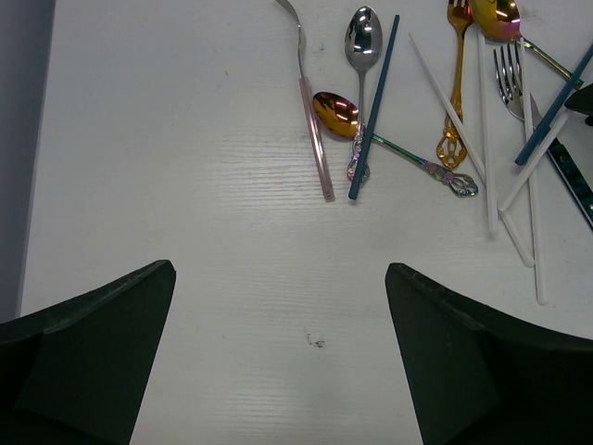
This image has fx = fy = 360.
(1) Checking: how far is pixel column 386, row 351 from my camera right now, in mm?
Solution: About 301 millimetres
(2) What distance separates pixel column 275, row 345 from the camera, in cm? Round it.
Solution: About 31 centimetres
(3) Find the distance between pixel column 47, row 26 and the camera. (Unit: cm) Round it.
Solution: About 38 centimetres
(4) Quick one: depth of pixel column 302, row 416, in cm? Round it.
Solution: About 30 centimetres
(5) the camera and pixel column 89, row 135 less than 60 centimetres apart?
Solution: Yes
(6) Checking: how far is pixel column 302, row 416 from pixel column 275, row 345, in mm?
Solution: About 62 millimetres
